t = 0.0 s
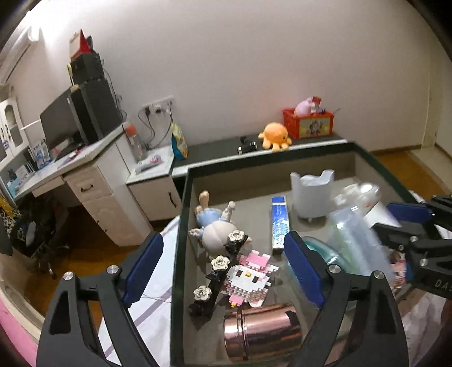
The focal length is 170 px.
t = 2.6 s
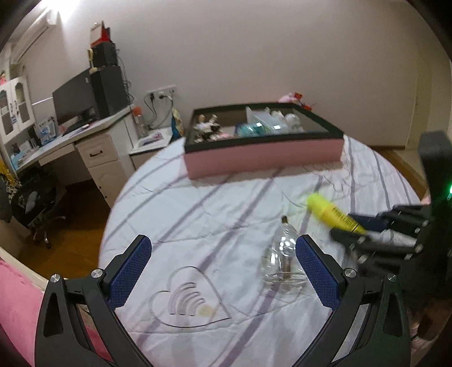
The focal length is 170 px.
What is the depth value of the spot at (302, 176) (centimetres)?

Approximately 24.6 centimeters

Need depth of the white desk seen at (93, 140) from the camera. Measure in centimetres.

Approximately 82.4 centimeters

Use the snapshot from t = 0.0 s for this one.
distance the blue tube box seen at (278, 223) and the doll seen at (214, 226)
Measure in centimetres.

Approximately 7.2 centimeters

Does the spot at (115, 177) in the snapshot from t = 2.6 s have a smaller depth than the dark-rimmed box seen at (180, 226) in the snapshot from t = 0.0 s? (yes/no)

No

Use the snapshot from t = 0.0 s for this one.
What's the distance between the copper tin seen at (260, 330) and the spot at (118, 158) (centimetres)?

Approximately 105.9 centimeters

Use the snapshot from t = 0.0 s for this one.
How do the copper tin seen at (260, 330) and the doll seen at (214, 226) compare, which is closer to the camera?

The copper tin

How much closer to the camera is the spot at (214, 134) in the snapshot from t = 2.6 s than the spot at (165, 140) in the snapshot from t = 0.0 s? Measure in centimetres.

84.9 centimeters

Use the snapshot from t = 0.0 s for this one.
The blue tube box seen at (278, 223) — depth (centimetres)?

Approximately 18.3 centimeters

